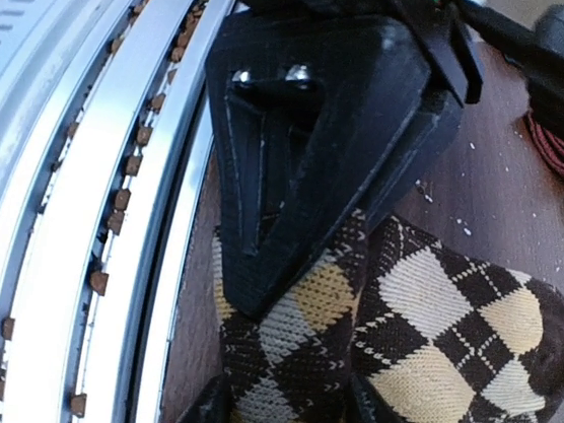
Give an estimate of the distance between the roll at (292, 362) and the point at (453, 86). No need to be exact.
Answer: 3 inches
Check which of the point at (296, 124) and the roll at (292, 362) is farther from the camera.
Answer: the point at (296, 124)
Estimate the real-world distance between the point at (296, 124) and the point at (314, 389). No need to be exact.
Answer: 3 inches
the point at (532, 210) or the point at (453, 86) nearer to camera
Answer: the point at (453, 86)
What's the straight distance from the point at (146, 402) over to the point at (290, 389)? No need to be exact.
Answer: 2 inches
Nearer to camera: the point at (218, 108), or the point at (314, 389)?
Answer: the point at (314, 389)
